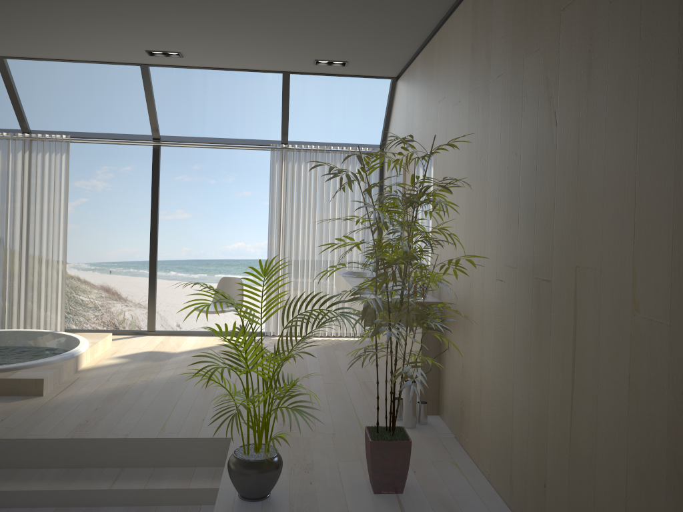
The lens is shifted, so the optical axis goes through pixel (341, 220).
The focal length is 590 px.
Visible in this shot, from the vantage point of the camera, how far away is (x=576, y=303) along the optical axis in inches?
85.5

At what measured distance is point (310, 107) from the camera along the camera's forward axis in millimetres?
16691

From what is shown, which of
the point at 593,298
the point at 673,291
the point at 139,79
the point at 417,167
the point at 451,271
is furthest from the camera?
the point at 139,79

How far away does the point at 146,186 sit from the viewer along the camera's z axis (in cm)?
1601

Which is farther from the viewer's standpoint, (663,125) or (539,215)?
(539,215)

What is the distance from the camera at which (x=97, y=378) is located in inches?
183

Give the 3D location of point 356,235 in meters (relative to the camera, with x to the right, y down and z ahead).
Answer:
(0.16, 0.17, 6.48)

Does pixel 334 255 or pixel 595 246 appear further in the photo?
pixel 334 255

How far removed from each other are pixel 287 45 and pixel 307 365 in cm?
278

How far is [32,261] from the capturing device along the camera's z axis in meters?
6.18

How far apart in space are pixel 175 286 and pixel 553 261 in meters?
15.0

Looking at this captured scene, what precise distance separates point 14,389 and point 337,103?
13.5 m

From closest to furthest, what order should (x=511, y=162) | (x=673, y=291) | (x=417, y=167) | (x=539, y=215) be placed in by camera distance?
(x=673, y=291)
(x=539, y=215)
(x=511, y=162)
(x=417, y=167)

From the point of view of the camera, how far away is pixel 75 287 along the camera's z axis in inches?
600

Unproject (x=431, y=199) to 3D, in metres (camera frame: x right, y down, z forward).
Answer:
(0.42, -0.10, 2.76)

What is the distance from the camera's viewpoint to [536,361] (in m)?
2.50

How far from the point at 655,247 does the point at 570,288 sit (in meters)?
0.53

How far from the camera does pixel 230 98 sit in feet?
54.3

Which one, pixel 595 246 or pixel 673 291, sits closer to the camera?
pixel 673 291

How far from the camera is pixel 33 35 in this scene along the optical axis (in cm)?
488

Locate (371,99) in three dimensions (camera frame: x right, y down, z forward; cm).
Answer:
(83, -339, 1656)

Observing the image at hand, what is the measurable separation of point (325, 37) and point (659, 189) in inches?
135

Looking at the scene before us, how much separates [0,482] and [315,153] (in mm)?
4197
